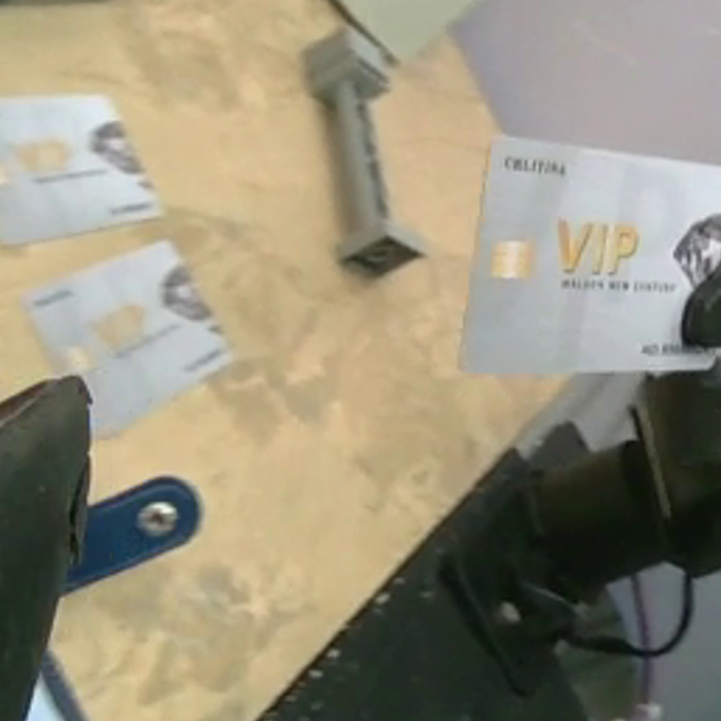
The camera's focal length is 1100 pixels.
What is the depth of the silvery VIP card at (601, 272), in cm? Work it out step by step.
Real size ≈ 5.2 cm
Opposite edges: (588, 370), (618, 156)
Size in pixels = √((618 − 588)² + (370 − 156)²) = 216 px
Depth = focal length × real size ÷ size in pixels = 1100 × 5.2 ÷ 216 = 26.5 cm
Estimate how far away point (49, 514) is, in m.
0.131
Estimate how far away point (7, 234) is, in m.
0.355
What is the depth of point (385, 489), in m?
0.477
